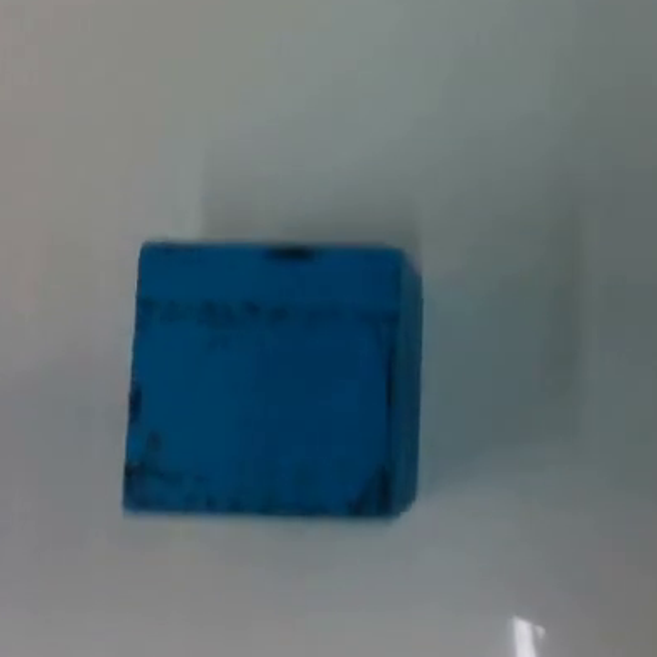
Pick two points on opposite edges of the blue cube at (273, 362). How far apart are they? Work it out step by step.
True size ≈ 4.9 cm
Endpoints: (269, 515), (277, 246)
Size in the image = √((277 - 269)² + (515 - 246)²) = 269 px
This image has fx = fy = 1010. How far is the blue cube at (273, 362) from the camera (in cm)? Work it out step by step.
Distance from the camera = focal length × true size / size in the image = 1010 × 4.9 / 269 = 18.4 cm
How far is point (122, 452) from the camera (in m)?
0.236
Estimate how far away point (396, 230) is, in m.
0.239
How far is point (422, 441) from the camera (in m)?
0.230
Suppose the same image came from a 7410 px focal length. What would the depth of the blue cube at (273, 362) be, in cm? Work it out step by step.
Distance from the camera = focal length × true size / size in the image = 7410 × 4.9 / 269 = 135.0 cm
